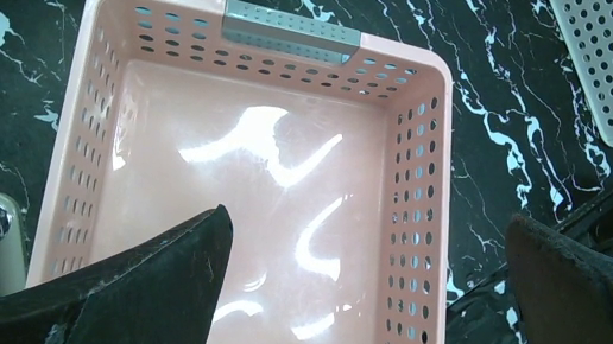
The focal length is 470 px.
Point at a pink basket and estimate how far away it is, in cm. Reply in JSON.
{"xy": [304, 123], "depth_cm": 34.8}
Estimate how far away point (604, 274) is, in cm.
9.1
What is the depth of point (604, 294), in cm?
8.5
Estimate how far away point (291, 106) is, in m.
0.345
